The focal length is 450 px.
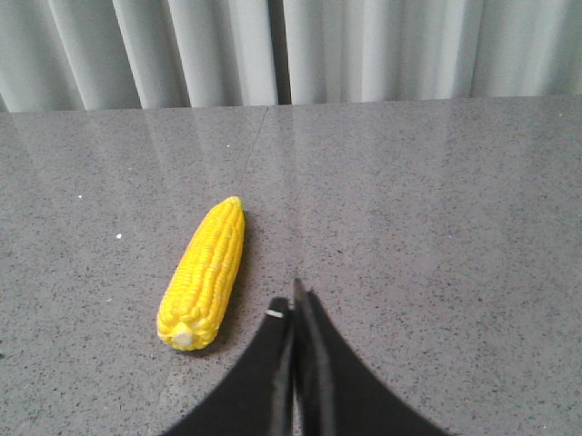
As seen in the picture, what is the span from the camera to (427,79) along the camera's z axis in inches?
27.61

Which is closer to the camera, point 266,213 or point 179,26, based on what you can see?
point 266,213

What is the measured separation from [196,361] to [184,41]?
52.7cm

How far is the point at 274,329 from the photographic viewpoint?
9.3cm

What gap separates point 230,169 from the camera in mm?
571

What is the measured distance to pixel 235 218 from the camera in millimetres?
418

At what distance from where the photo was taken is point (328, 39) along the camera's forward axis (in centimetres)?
68.9

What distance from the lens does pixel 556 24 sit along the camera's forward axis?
2.059 feet

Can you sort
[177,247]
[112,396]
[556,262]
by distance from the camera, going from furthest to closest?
1. [177,247]
2. [556,262]
3. [112,396]

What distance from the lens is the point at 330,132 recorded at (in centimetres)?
63.6

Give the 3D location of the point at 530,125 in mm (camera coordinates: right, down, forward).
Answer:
(324, -109, 604)

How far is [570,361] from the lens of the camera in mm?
314

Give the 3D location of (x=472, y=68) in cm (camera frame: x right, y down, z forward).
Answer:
(28.1, -21.2, 68.8)

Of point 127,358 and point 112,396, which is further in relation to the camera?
point 127,358

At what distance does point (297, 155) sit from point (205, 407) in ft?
1.733

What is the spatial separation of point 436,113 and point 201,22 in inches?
15.03

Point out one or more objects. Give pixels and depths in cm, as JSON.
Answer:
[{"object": "corn", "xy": [205, 274], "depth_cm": 34.5}]

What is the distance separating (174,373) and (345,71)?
0.539 meters
